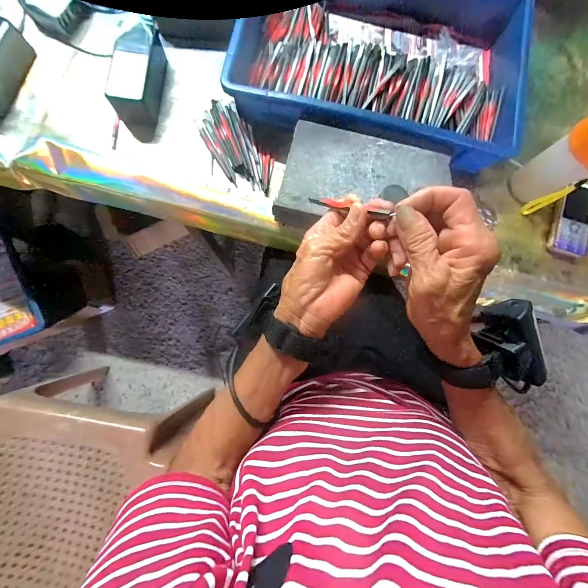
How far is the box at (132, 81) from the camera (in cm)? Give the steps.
Endpoints: (151, 25), (129, 131)
Actual span ≈ 16.3 cm
Span in the image = sqrt((151 - 129)^2 + (131 - 25)^2) = 108 px
Focal length ≈ 280 px
Depth = focal length * actual span / span in the image = 280 * 16.3 / 108 = 42.3 cm
